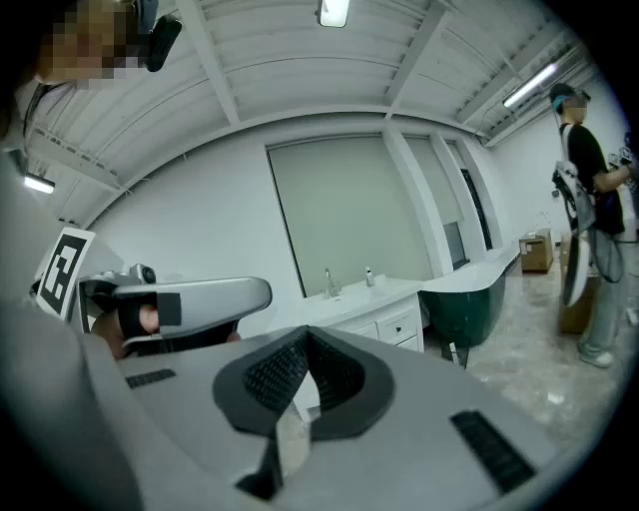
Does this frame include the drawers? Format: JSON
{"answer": true}

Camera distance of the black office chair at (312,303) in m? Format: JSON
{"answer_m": null}

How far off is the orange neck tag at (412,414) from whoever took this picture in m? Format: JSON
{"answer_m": null}

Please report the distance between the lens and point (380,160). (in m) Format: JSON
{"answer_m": 1.55}

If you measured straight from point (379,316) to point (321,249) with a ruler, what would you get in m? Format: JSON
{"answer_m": 0.80}

